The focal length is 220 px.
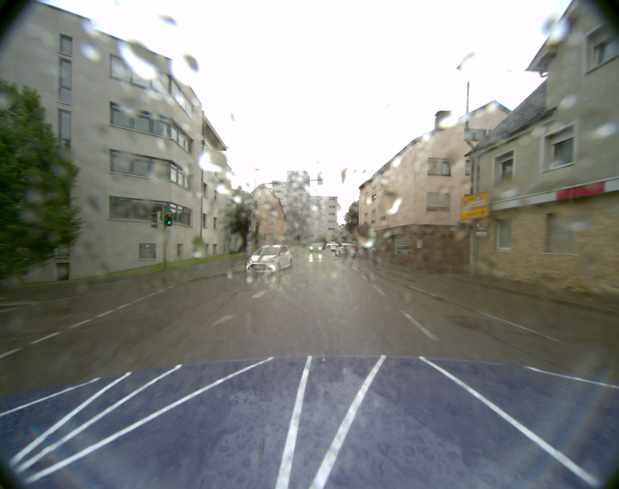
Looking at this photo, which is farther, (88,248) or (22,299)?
(88,248)

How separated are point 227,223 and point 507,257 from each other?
87.4 feet

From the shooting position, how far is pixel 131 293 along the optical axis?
8.57 m

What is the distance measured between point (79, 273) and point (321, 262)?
1540 centimetres

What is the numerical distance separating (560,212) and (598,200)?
991 millimetres

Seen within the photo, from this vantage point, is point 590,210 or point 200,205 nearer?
point 590,210

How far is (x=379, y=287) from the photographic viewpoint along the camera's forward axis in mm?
8511

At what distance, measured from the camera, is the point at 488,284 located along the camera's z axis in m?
9.04

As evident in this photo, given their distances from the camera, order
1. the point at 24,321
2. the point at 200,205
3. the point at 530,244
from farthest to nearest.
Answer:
the point at 200,205, the point at 530,244, the point at 24,321

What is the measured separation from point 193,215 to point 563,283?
2204 cm

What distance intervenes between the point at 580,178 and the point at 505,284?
4463 millimetres

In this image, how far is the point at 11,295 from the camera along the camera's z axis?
8233 millimetres

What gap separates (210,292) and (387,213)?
1861 centimetres

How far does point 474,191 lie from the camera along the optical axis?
443 inches

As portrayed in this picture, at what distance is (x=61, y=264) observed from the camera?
1258cm

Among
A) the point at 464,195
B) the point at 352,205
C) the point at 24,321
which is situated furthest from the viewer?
the point at 352,205

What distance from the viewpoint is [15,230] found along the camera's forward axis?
27.0ft

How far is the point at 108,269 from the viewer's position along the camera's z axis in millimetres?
13485

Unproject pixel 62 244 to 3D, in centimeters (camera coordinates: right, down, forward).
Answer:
(-1224, -12, 1071)

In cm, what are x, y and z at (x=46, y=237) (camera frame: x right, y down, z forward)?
(-1143, -42, 941)

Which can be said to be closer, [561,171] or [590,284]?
[590,284]

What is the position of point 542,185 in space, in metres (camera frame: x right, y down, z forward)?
(8.74, -2.30, 8.18)

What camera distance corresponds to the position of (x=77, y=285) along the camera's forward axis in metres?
9.51
